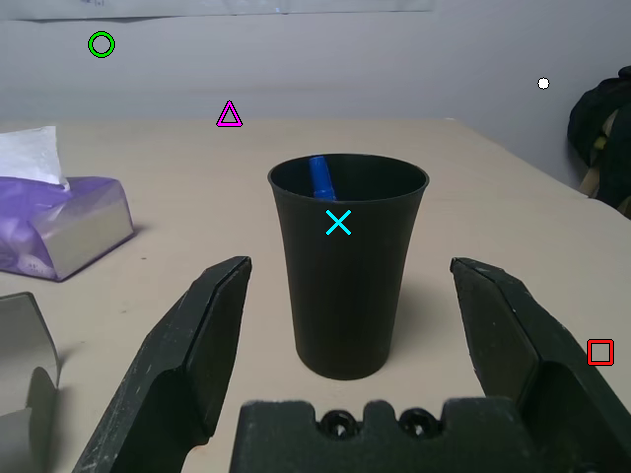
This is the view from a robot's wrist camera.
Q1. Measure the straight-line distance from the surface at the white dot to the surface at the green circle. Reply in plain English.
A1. Close to 151.7 cm.

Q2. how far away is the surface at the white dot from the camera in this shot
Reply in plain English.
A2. About 132.4 cm from the camera.

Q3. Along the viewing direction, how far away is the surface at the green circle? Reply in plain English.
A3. Depth: 130.9 cm.

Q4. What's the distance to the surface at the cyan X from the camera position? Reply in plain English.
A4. 17.2 cm or so.

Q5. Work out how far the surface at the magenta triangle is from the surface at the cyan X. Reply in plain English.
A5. 133.5 cm

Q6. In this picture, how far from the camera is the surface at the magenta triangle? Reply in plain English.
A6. About 139.8 cm from the camera.

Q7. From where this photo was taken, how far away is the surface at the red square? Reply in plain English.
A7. I'd say 23.8 cm.

